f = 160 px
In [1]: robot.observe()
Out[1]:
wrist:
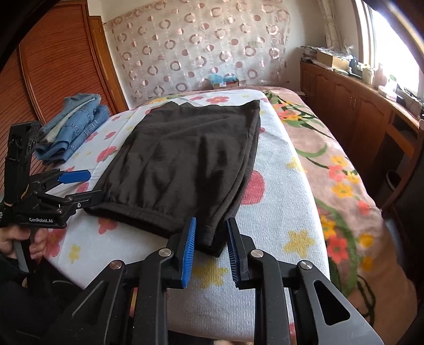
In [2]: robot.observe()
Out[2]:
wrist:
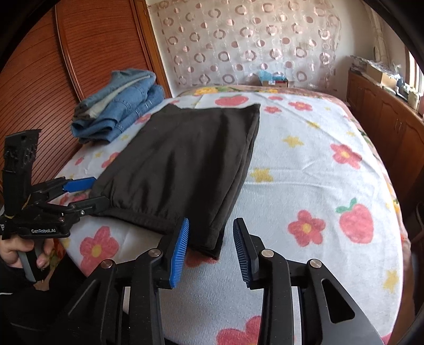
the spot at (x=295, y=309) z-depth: 8 cm
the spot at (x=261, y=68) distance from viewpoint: 160 cm
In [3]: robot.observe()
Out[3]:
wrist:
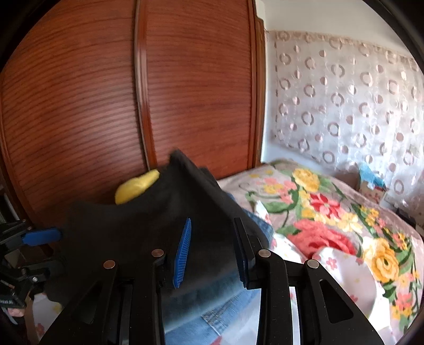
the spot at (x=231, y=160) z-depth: 126 cm
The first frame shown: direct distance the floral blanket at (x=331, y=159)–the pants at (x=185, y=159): 62 cm
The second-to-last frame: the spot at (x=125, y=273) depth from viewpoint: 6 cm
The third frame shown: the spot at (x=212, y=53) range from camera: 77 cm
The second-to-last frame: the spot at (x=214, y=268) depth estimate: 12 cm
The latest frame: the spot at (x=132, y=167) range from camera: 81 cm
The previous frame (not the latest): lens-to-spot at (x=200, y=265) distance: 13 cm
